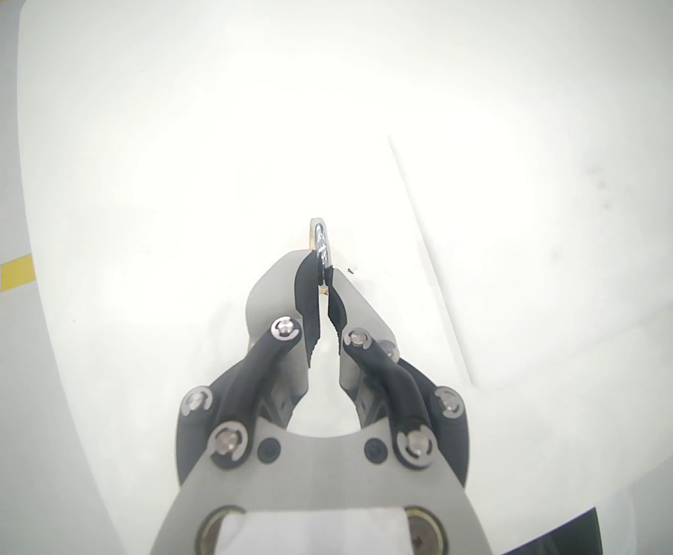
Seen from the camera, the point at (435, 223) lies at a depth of 18.1 cm.
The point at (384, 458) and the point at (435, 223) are 16.2 cm apart.
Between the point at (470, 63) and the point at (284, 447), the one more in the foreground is the point at (284, 447).
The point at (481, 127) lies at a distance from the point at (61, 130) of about 33.1 cm.
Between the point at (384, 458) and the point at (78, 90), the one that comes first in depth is the point at (384, 458).
